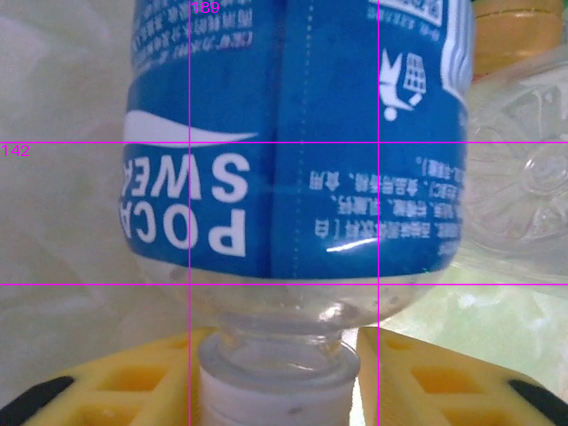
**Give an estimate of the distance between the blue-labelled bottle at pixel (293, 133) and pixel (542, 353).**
Approx. 14.3 centimeters

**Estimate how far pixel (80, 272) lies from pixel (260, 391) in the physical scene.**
Approx. 5.8 centimeters

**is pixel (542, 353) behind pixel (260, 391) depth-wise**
Yes

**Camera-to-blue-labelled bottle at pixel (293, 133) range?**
Approx. 5.2 centimeters

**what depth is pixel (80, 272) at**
Approx. 8.9 centimeters

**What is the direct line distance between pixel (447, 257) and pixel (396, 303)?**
Approx. 1.3 centimeters

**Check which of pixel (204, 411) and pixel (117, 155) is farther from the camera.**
Pixel (117, 155)

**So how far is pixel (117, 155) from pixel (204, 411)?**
Approx. 6.6 centimeters

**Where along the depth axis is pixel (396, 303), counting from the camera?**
Approx. 6.3 centimeters

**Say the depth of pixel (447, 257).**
Approx. 6.4 centimeters

